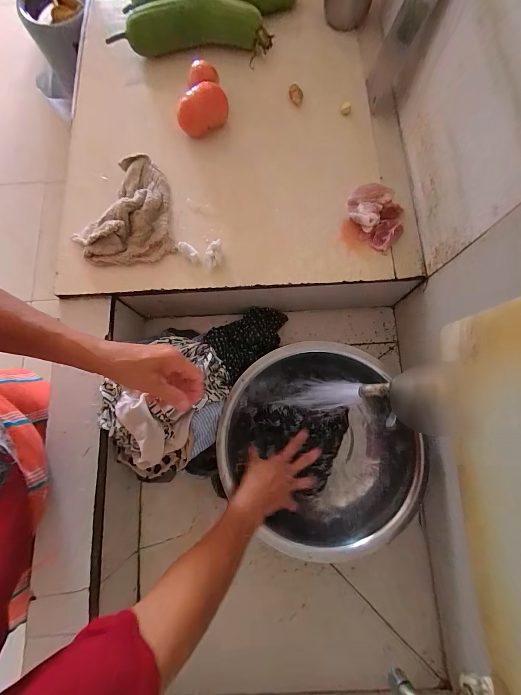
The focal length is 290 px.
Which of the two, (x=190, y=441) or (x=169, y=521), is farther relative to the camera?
(x=169, y=521)

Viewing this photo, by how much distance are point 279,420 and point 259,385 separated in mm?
74

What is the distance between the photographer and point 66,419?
469 mm

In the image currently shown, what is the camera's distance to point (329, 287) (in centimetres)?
51.2

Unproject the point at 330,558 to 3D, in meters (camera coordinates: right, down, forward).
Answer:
(0.108, 0.327, 0.442)

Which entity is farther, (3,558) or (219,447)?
(219,447)

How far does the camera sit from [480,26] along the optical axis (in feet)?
1.336

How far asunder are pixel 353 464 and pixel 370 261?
14.80 inches

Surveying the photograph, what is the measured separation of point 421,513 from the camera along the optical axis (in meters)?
0.533

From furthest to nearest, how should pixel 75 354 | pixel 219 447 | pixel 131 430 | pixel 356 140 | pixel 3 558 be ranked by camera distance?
1. pixel 356 140
2. pixel 219 447
3. pixel 131 430
4. pixel 75 354
5. pixel 3 558

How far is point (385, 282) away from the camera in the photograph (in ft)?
1.643

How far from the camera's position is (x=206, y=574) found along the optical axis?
321 millimetres

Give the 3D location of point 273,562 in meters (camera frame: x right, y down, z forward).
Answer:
(0.024, 0.406, 0.538)

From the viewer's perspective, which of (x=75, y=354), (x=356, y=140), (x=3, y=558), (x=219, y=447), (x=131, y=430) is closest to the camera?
(x=3, y=558)

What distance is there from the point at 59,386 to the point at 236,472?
33.3 centimetres

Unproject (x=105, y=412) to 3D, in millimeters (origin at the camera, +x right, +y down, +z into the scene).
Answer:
(-243, 101, 448)

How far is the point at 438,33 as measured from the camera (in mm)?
442

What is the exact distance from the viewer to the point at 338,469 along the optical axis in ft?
1.788

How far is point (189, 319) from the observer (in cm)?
62.6

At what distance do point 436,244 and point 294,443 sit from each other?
410 millimetres

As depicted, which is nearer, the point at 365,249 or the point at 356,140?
the point at 365,249

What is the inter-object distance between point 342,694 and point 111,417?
601 millimetres

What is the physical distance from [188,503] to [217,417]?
0.201 meters
